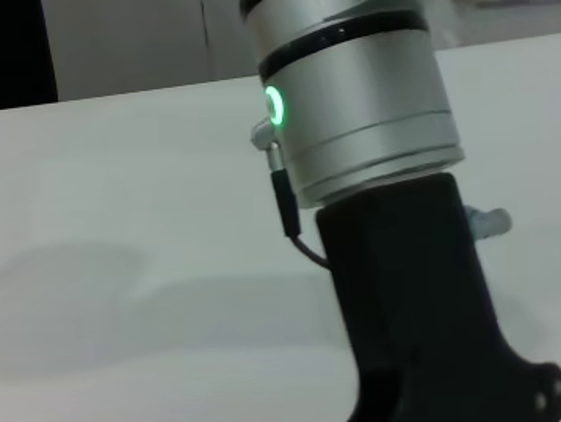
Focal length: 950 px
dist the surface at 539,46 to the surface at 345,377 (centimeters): 43.5
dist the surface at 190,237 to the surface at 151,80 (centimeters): 153.0
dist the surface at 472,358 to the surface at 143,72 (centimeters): 182.6
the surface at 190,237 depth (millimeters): 558
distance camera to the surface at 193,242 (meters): 0.552
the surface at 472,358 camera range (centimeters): 27.6
